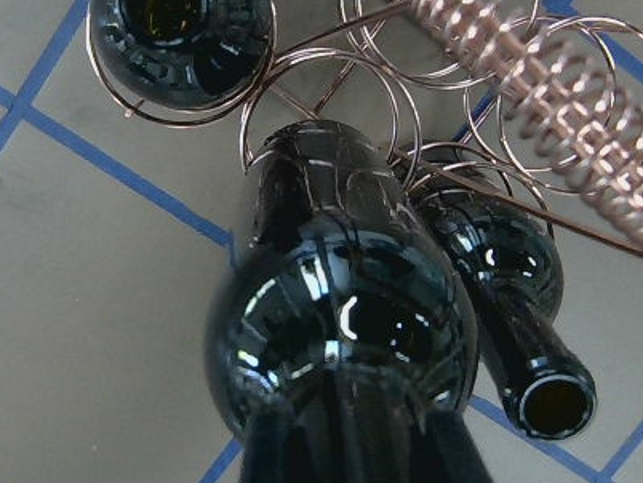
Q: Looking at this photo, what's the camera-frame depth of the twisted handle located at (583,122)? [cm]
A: 14.0 cm.
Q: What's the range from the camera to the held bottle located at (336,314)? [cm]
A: 17.1 cm.
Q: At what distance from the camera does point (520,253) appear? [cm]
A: 31.5 cm.
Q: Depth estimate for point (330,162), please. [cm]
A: 25.1 cm.
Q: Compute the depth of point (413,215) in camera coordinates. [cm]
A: 21.7 cm.
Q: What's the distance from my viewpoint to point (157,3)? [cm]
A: 26.7 cm.
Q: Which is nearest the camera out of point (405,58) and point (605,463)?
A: Point (405,58).
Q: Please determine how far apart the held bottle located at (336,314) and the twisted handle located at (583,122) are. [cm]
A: 6.8 cm.
